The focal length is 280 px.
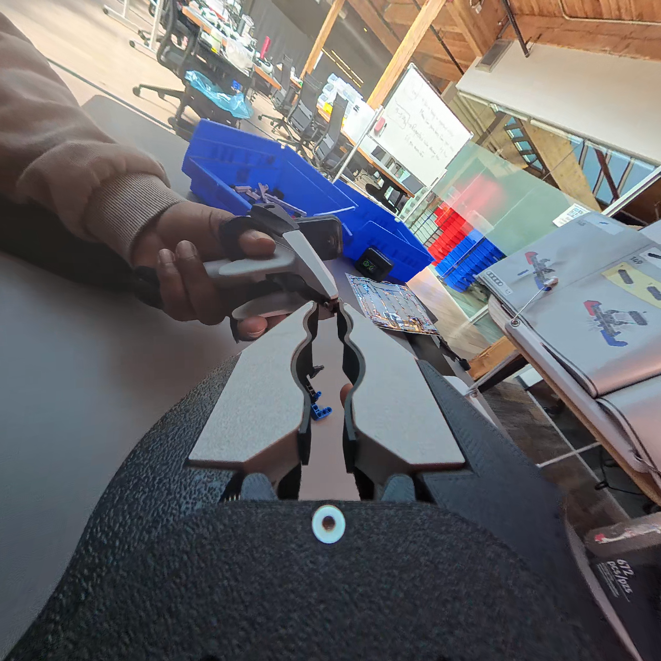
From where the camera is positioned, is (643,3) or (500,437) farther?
(643,3)

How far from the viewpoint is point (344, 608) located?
4.1 centimetres

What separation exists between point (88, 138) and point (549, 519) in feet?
1.157

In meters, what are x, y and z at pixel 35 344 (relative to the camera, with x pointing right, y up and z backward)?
(-0.201, -0.010, -0.190)

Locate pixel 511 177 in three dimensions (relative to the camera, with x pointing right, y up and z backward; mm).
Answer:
(2761, 2335, -4241)

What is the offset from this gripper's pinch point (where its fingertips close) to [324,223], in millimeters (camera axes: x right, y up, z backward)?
(-6, 94, -130)

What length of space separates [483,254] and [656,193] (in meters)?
1.917

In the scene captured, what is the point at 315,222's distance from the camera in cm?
28.1

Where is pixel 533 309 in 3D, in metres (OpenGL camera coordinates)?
(0.296, 0.030, -0.405)

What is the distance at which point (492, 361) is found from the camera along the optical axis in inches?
96.50

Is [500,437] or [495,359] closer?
[500,437]

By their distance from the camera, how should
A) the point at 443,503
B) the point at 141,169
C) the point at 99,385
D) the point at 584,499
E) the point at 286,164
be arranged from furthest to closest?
the point at 584,499, the point at 286,164, the point at 141,169, the point at 99,385, the point at 443,503

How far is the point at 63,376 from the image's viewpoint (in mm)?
187

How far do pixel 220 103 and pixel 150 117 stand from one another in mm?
688

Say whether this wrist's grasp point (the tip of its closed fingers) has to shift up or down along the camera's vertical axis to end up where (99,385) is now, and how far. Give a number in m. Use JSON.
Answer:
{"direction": "down", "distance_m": 0.053}

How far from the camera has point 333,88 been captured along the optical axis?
4.717 meters

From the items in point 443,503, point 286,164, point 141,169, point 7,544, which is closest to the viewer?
point 443,503

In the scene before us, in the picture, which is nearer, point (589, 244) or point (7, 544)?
point (7, 544)

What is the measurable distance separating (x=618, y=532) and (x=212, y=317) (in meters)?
0.643

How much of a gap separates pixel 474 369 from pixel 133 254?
2802mm

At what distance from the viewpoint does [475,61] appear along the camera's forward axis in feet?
16.366

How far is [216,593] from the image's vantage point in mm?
42

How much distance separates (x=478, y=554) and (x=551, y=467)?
313.9cm

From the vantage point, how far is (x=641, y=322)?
12.98 inches

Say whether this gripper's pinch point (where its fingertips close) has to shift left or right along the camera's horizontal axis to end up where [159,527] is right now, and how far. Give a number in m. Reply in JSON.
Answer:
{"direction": "left", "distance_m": 0.032}

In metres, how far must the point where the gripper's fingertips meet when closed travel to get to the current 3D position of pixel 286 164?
0.615

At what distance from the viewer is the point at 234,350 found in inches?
11.23
